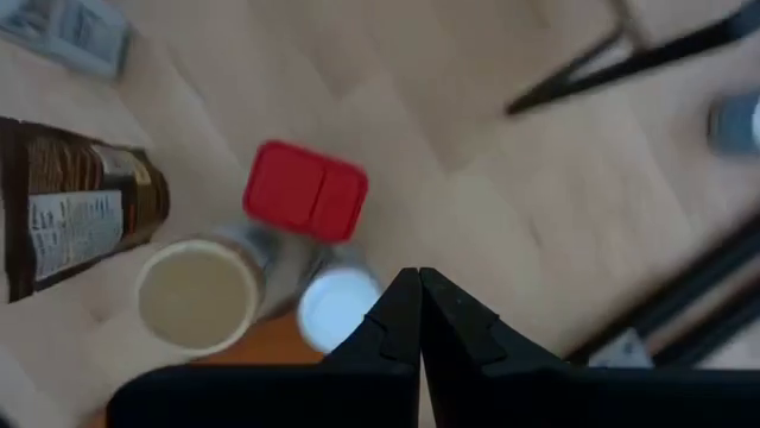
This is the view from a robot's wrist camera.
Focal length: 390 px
- In image coordinates where y increases downward, which object has the smaller y value: the brown packet at x=86, y=190 or the white-lidded jar at x=341, y=295?
- The brown packet
- Is the white-lidded jar at x=341, y=295 the wrong answer to 'which is more to the right in this image, the white-lidded jar at x=341, y=295 or the brown packet at x=86, y=190?'
- No
- If the gripper swept sideways toward the brown packet at x=86, y=190, which of its sides, left or right, would the gripper reach first, as seen from the camera?
- Right
